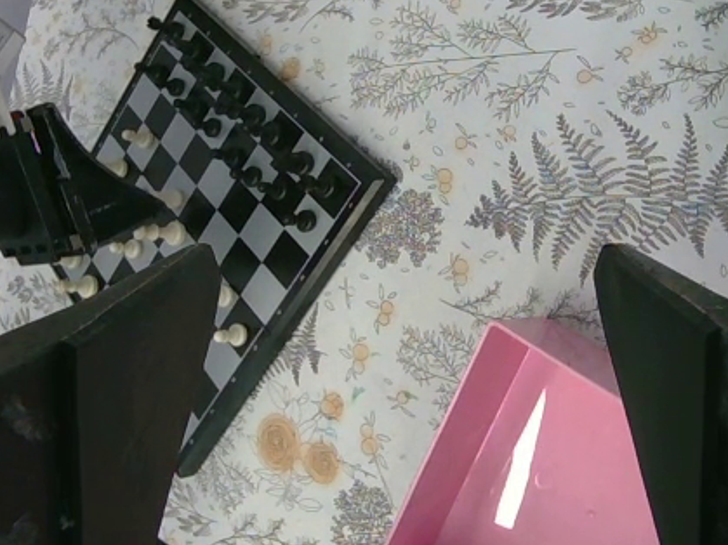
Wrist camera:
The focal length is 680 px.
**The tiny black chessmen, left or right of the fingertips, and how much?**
The left-right offset of the tiny black chessmen with respect to the end effector is 152 mm left.

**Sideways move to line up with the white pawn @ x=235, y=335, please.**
In the left-right direction, the white pawn @ x=235, y=335 is displaced from the claw by 125 mm left.

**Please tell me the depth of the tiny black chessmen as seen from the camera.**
The tiny black chessmen sits 534 mm from the camera.

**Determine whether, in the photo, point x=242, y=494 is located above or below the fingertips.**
Point x=242, y=494 appears below the fingertips in the photo.

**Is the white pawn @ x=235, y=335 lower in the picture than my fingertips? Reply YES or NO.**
YES.

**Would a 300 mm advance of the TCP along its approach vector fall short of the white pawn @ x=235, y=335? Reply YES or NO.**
NO

